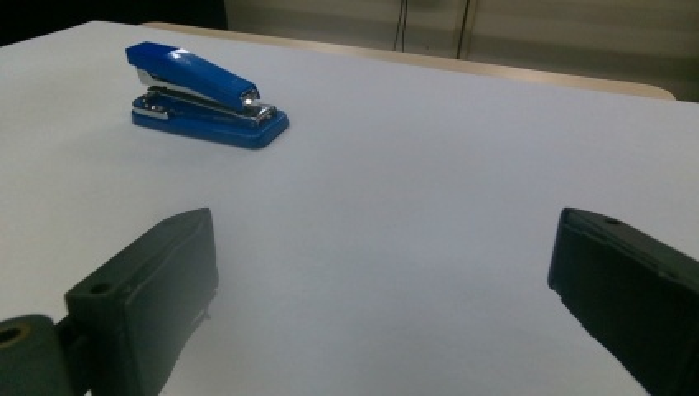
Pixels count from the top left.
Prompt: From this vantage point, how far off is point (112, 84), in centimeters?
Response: 36.9

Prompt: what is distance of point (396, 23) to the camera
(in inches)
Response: 54.1

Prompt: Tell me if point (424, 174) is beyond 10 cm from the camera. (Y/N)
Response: Y

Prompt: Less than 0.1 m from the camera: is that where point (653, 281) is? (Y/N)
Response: Y

